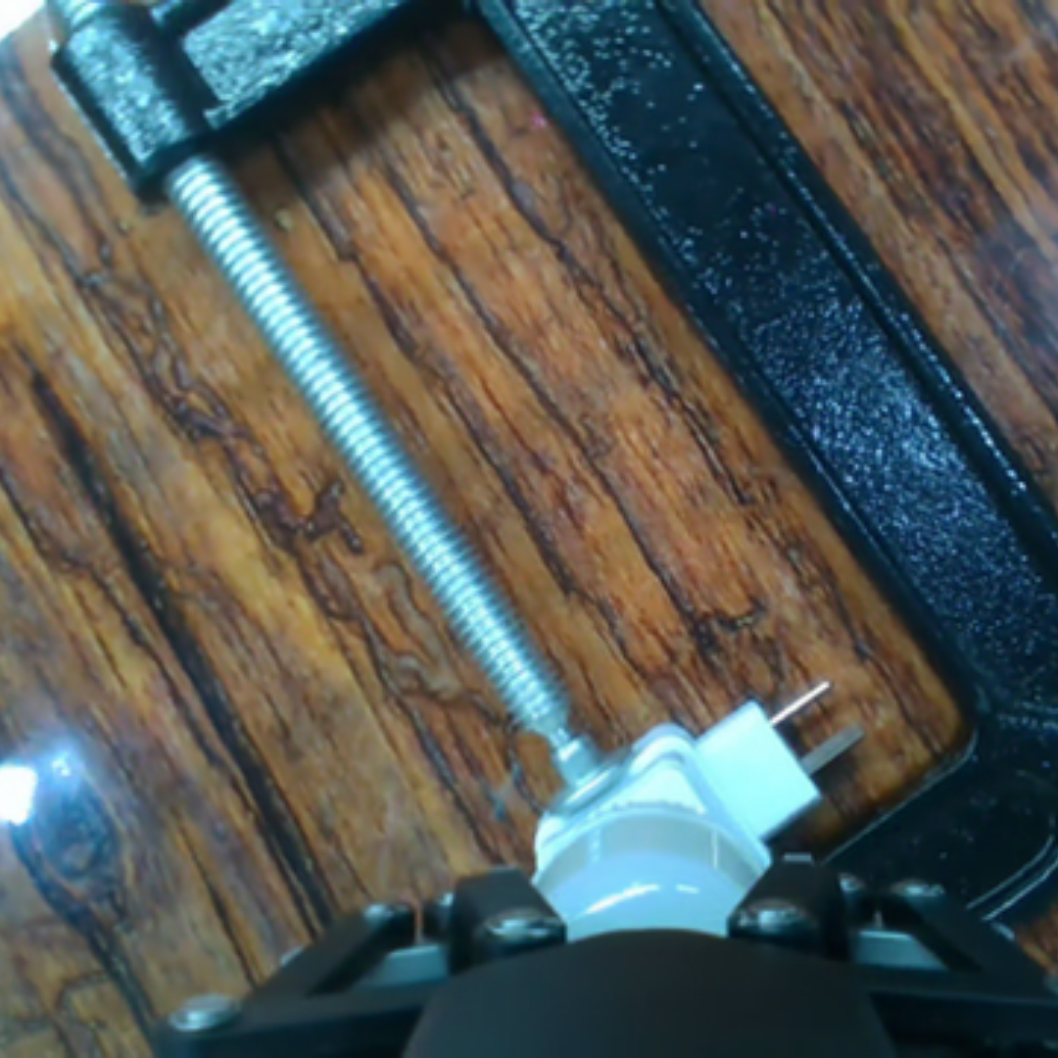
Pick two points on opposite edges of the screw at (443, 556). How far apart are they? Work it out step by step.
Real size ≈ 17.3 cm
Edge pixels: (184, 162), (588, 776)
Size in pixels = √((588 - 184)² + (776 - 162)²) = 735 px
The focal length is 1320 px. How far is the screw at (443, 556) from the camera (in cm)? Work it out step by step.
Distance = focal length · real size / size in pixels = 1320 · 17.3 / 735 = 31.1 cm
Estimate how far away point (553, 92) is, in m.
0.309
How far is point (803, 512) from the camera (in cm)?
33.1
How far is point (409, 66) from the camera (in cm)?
33.2
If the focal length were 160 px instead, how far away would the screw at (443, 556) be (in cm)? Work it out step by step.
Distance = focal length · real size / size in pixels = 160 · 17.3 / 735 = 3.8 cm
